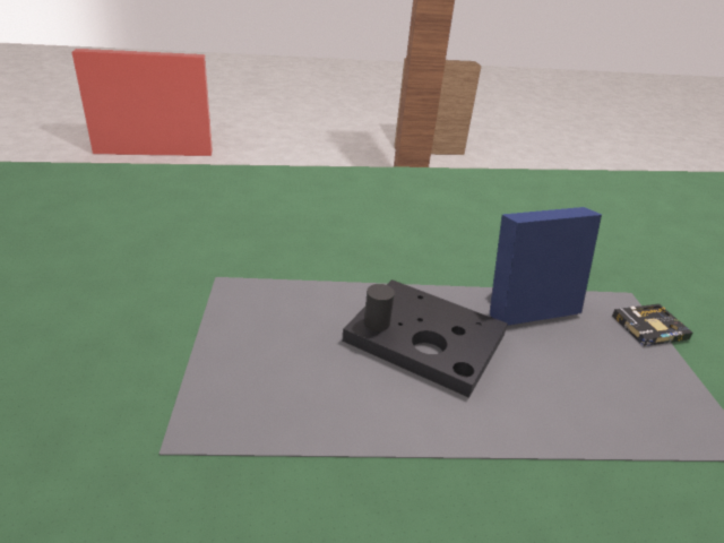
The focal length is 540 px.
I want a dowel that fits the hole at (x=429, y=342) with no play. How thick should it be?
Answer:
5 centimetres
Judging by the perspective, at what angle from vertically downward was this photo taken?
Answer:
57 deg
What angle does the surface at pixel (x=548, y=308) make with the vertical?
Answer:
11 deg
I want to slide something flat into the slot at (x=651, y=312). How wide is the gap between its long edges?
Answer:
3 centimetres
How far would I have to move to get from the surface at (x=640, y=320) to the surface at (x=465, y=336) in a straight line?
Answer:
29 centimetres
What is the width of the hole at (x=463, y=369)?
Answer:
3 centimetres
